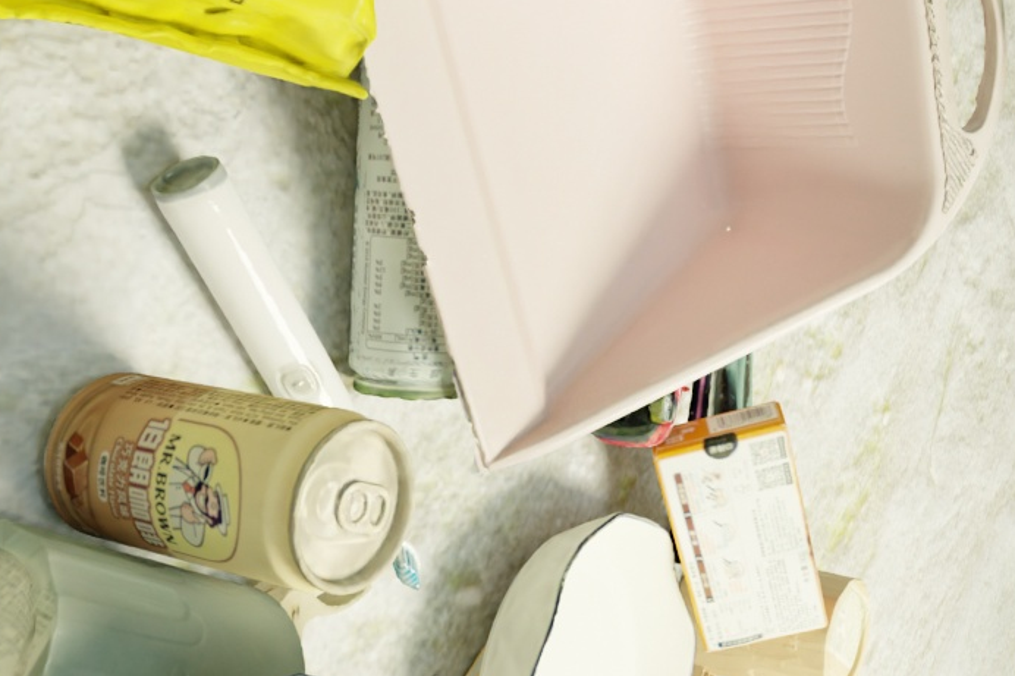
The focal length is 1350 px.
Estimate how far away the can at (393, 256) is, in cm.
55.8
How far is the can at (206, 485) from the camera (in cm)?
44.0
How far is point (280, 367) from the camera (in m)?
0.523
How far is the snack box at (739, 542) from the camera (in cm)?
76.6
